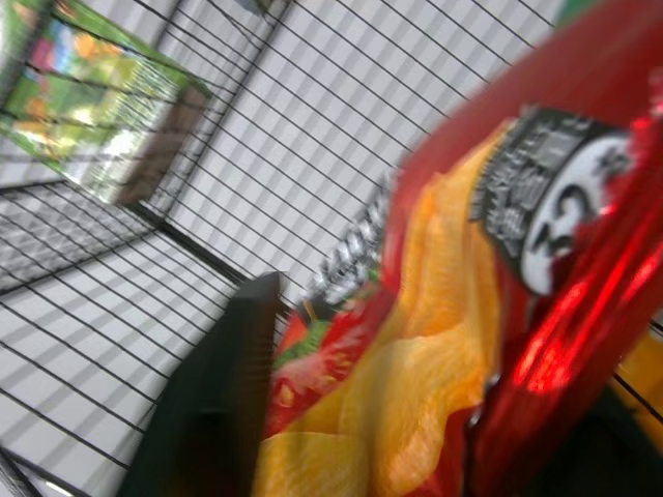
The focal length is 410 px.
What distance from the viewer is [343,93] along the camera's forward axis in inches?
16.11

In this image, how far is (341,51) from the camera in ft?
1.285

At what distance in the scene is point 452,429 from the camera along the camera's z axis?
0.063 meters

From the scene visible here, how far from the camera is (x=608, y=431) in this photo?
0.064 metres

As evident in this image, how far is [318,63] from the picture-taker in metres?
0.402

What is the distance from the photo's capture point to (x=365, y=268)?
0.142 meters

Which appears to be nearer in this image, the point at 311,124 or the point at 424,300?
the point at 424,300

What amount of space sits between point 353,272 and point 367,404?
6.8 cm

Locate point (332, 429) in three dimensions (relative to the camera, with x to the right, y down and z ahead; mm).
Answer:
(0, 38, 88)

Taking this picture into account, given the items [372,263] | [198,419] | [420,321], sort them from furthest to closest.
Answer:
[372,263] → [420,321] → [198,419]

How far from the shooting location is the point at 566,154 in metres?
0.069

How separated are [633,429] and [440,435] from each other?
0.097 ft

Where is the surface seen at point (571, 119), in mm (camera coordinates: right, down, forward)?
(43, -24, 73)

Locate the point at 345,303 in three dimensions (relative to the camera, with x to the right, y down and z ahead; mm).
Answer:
(4, 17, 131)

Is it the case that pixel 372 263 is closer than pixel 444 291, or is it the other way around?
pixel 444 291

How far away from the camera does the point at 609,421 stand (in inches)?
2.52

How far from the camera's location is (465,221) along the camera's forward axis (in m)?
0.080

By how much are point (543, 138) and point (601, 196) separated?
0.017 metres

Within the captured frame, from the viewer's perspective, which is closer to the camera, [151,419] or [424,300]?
[151,419]

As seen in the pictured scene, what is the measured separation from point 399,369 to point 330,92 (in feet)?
1.234

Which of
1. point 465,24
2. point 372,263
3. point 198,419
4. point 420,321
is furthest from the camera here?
point 465,24

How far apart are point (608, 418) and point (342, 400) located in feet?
0.167

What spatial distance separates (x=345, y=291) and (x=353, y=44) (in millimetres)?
329
